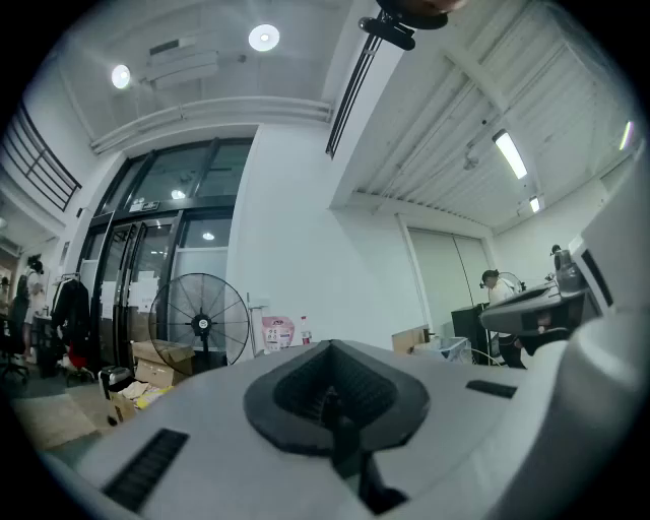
Can you tell how far the spot at pixel (347, 186) is from the camera?
1.56 m
Can you tell how far the spot at pixel (353, 130) is from the camera?
1.09 m
Can you tell how far the spot at pixel (190, 237) is from the camera?
1.70 m
Can you tell how far the spot at pixel (278, 194) is from the camera?
1.77 m
Can you tell how far the spot at pixel (246, 144) is from the camera?
2.51 m
Can you tell how far the spot at pixel (433, 226) is from the camera?
2.49 m
From the camera, how far is the spot at pixel (327, 175)?
2.09 m
What is the Euclidean distance between the spot at pixel (433, 226) and the spot at pixel (246, 144)?
4.07 m
